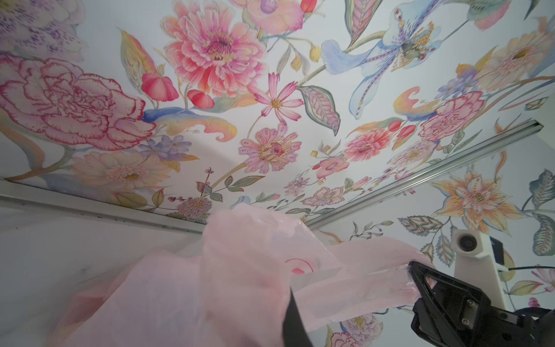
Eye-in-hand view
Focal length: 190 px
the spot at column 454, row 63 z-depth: 13.8 inches
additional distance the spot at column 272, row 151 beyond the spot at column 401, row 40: 5.3 inches
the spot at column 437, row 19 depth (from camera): 11.0 inches
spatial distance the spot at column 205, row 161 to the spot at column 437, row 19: 17.2 inches
